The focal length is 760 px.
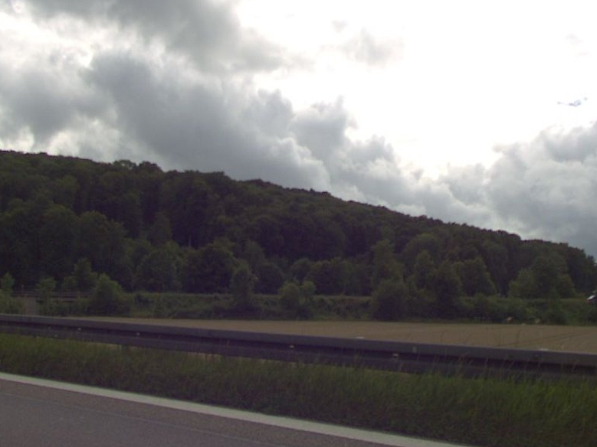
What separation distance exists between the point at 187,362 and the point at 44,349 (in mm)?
2646

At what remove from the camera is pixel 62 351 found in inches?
401

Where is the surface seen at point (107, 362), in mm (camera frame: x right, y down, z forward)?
(-2451, 1722, 9620)

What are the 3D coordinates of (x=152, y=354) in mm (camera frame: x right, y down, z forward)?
(-1927, 1660, 9861)

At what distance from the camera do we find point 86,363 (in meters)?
9.72

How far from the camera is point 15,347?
434 inches

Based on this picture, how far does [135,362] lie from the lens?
370 inches

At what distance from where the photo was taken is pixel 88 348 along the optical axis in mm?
10035

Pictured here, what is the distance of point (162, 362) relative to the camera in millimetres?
9355

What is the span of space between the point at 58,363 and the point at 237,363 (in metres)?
2.90

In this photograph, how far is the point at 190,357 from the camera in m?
9.42

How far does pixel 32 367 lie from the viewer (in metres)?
10.5

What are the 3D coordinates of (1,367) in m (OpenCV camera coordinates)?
(-4.33, 2.02, 10.86)

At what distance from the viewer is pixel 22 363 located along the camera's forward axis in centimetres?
1067
